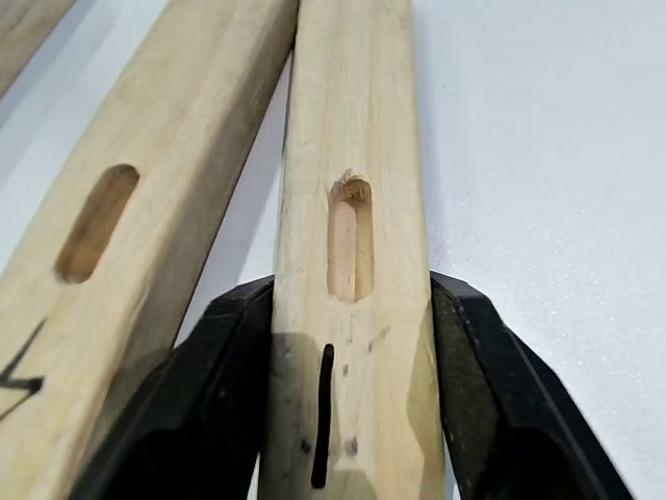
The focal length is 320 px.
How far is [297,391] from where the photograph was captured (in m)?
0.067

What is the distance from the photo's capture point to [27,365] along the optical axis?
6.4 centimetres

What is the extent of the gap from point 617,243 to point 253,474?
12.6 centimetres

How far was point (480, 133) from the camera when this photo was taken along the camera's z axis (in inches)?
4.65

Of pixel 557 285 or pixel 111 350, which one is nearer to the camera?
pixel 111 350

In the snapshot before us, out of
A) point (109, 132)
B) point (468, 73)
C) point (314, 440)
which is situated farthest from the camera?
point (468, 73)

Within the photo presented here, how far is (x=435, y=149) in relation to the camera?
117 millimetres

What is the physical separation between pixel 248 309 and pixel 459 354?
0.045 meters

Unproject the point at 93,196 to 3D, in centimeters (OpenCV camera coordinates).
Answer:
(-6.5, -1.8, 8.2)

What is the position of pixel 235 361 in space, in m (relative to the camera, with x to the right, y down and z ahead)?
(-0.021, 0.019, 0.061)

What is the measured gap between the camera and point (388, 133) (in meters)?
0.094

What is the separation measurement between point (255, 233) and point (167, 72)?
56mm

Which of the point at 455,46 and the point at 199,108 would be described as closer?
the point at 199,108

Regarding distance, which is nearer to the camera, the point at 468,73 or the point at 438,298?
the point at 438,298

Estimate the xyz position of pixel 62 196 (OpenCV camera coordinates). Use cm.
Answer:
(-7.3, -1.8, 8.1)

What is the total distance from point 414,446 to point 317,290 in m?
0.039

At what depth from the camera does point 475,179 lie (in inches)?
4.40

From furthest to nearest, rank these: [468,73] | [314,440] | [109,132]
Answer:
[468,73] → [109,132] → [314,440]

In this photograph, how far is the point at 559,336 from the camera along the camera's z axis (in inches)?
3.62

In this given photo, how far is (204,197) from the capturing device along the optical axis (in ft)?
0.295

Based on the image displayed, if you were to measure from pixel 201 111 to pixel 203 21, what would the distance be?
0.042m

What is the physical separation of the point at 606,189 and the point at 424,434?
0.106 m

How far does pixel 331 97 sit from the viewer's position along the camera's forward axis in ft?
0.328
